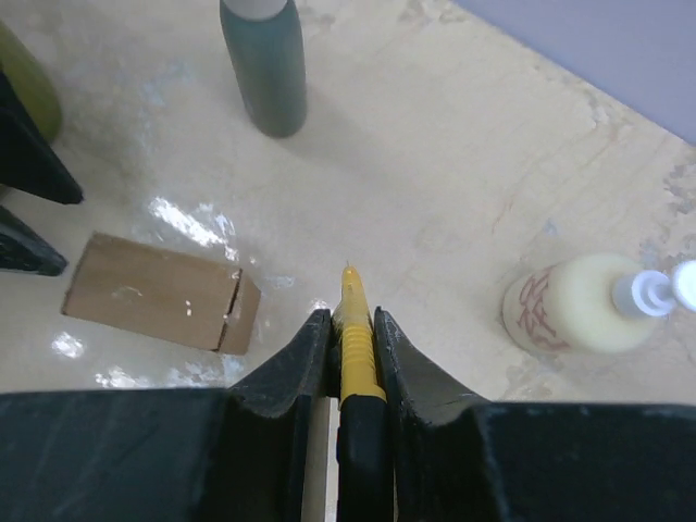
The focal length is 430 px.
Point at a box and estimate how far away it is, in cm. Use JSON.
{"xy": [187, 299], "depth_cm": 29.5}
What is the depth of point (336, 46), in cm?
46.0
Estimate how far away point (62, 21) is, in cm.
43.9
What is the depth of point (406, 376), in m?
0.087
